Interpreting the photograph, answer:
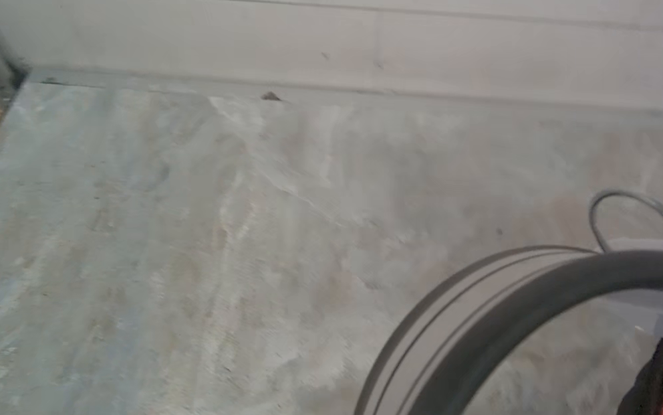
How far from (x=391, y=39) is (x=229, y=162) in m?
0.196

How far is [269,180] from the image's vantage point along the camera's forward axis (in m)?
0.423

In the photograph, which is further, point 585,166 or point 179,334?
point 585,166

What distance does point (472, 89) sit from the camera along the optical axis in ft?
1.607

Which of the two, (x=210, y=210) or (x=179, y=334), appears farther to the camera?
(x=210, y=210)

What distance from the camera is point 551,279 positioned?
80mm

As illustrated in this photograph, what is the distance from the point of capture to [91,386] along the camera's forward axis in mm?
326

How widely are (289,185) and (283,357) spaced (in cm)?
15.1

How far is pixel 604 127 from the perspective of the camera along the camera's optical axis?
444mm

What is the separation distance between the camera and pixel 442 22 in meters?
0.441

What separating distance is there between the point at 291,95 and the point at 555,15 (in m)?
0.264

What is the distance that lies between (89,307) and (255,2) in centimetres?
29.4

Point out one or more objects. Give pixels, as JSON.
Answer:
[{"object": "headband", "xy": [436, 333]}]

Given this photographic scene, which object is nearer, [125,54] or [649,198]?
[649,198]

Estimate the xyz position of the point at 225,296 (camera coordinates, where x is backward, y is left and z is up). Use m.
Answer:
(-0.360, 0.084, -0.069)

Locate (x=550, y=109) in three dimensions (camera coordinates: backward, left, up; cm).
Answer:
(-46.0, -22.7, 9.2)

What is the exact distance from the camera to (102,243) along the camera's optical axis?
39.3 cm

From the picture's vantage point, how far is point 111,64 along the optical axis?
0.530 meters
